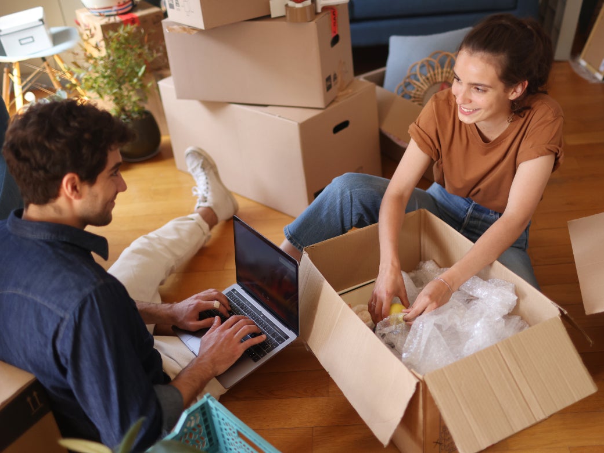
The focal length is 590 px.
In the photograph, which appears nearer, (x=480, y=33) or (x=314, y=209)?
(x=480, y=33)

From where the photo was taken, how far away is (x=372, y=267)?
1632 mm

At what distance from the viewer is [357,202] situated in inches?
64.1

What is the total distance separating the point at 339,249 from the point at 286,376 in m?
0.40

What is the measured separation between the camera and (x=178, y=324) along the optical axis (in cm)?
155

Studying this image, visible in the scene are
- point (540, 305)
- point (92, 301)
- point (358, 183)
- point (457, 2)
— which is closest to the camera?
point (92, 301)

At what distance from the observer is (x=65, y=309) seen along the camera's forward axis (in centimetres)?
96

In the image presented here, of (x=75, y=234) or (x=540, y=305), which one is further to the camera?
(x=540, y=305)

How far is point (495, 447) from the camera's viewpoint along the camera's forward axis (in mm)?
1388

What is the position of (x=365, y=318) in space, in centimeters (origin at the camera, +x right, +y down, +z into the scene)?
(16, 23, 147)

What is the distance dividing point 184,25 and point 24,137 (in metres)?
1.19

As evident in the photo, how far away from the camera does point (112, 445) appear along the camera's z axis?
3.42ft

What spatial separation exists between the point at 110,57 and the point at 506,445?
216cm

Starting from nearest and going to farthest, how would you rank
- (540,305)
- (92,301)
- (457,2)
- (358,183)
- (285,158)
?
(92,301), (540,305), (358,183), (285,158), (457,2)

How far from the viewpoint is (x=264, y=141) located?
2.21m

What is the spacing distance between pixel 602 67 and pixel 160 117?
7.42 ft

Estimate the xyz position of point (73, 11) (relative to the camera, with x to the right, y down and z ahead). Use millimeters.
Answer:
(-1382, -1298, 3607)

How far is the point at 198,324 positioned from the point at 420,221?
2.12 feet

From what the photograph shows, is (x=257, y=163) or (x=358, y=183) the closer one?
(x=358, y=183)

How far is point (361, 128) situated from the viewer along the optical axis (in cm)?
231

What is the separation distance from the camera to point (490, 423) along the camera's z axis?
3.45 ft

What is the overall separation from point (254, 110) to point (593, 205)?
1293mm

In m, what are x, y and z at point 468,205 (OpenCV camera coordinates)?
(0.45, -0.06, 1.61)
